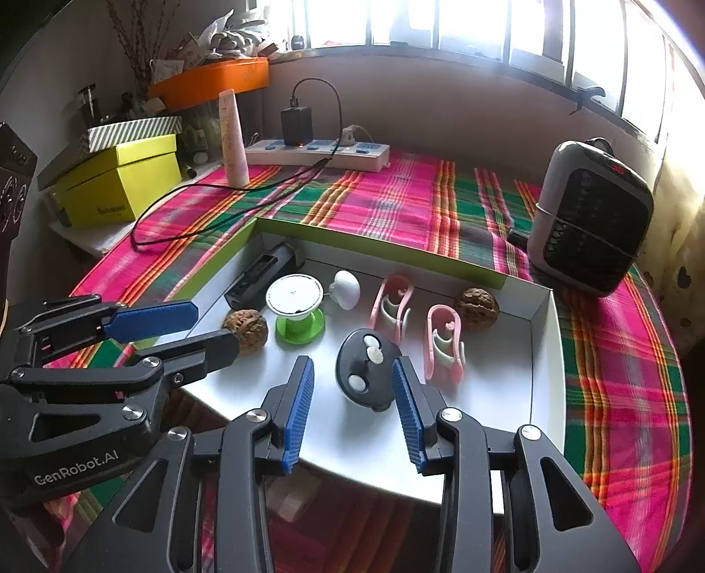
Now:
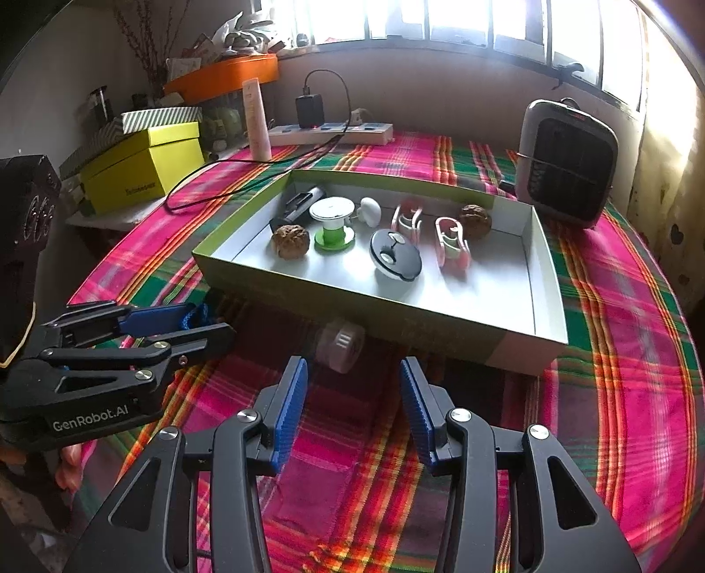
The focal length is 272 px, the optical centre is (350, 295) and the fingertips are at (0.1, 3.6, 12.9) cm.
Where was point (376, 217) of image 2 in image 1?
[352, 300]
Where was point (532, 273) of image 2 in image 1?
[537, 381]
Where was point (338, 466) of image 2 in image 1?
out of view
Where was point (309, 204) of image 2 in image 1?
[272, 274]
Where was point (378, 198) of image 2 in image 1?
[359, 263]
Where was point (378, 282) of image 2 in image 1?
[345, 404]
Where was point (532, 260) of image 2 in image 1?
[540, 363]
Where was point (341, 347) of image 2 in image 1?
[290, 507]
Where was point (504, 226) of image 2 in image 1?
[512, 308]
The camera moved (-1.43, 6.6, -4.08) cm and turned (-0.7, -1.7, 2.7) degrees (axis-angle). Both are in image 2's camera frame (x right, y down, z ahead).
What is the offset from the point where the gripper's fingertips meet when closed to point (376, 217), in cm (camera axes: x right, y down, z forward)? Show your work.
Same point in image 1: (352, 300)
Lens distortion: small
Corrected for the turn = (352, 300) rotated by (0.7, 1.7, -2.7) degrees = (360, 296)
Parallax in y = 296 - 217 = 79 px
Pixels from centre = 296 - 295 = 1 px
Depth = (focal length * move down - pixels from centre * move ahead) / parallax = (272 * 6.6 - 1 * (-4.08)) / 79 = (1795.2 - (-4.08)) / 79 = 1799.28 / 79 = 22.8 cm
Right of the camera ~ 2.2 cm
Down from the camera ~ -6.8 cm
Offset = (right, down, depth) - fingertips = (2.2, -6.8, 22.8) - (0.1, 3.6, 12.9) = (2.1, -10.4, 9.9) cm
Between the fingers? no
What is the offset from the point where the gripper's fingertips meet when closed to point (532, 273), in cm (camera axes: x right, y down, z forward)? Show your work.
Same point in image 1: (537, 381)
Lens distortion: too large to triangulate
Depth by eye ~ 17.4 cm
Right of the camera ~ 14.0 cm
Down from the camera ~ -1.8 cm
Offset = (right, down, depth) - fingertips = (14.0, -1.8, 17.4) - (0.1, 3.6, 12.9) = (13.9, -5.4, 4.5) cm
Between the fingers? no
